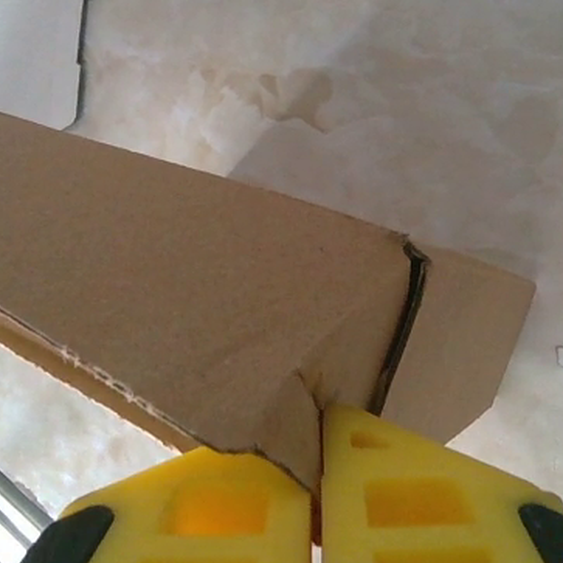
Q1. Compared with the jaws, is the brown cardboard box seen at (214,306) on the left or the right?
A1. left

